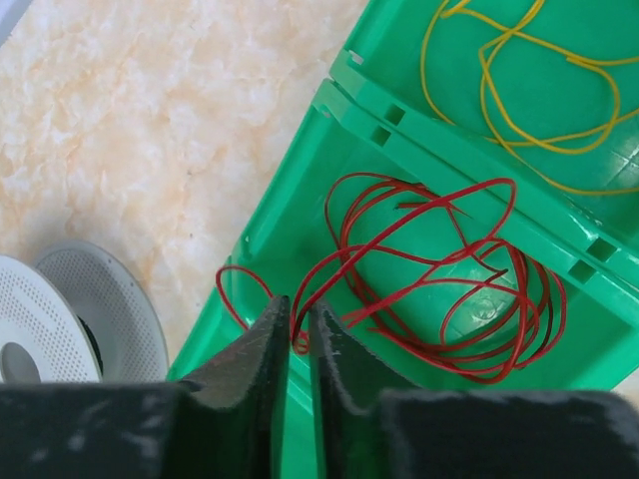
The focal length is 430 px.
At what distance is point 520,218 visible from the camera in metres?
0.159

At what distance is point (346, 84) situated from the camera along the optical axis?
0.641 feet

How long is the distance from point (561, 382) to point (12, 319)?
0.372 m

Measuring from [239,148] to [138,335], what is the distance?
0.626 feet

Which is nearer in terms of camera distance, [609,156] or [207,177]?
[609,156]

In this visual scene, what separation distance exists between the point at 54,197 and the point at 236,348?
371mm

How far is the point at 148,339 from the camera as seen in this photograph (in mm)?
362

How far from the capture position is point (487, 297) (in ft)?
0.794

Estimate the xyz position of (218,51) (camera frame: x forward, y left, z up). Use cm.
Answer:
(29.1, 6.9, 12.8)

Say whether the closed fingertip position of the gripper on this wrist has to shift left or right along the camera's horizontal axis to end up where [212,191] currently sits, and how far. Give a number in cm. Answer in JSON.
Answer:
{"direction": "left", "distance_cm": 7.1}

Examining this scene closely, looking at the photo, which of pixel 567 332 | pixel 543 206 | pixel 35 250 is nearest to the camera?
pixel 543 206

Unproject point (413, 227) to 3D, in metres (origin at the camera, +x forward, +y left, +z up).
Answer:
(0.252, -0.055, 0.007)

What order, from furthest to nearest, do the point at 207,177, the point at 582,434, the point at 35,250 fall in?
the point at 35,250, the point at 207,177, the point at 582,434

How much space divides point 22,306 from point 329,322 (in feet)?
1.018

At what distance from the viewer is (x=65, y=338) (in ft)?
1.001

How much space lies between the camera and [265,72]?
0.279m

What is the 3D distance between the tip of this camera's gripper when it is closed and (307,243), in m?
0.130

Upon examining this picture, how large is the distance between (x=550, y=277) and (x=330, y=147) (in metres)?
0.129

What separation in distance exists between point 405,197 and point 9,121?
38.0 cm

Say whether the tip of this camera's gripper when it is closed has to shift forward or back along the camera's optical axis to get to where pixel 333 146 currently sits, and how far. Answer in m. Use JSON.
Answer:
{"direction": "forward", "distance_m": 0.088}

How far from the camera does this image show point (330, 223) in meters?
0.272

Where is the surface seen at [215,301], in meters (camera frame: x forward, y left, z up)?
(0.273, 0.066, -0.040)

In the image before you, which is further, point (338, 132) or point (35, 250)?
point (35, 250)

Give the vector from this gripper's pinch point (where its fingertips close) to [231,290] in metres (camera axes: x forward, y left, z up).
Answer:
(0.092, 0.042, -0.007)

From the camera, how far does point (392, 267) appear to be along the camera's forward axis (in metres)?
0.262

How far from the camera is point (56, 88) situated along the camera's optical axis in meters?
0.363

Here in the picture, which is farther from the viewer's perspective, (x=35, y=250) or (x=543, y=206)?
(x=35, y=250)
